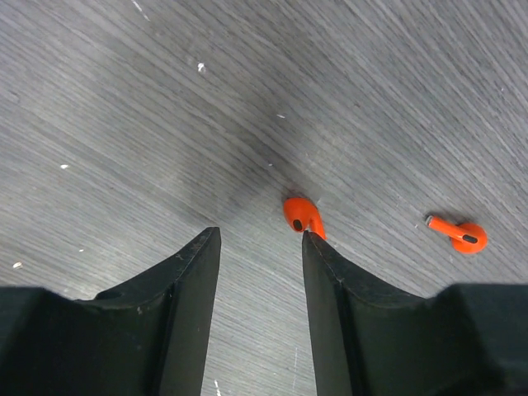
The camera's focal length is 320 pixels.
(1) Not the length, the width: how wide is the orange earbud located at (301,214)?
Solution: 1.9cm
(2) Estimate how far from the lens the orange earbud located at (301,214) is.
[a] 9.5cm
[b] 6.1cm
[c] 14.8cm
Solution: c
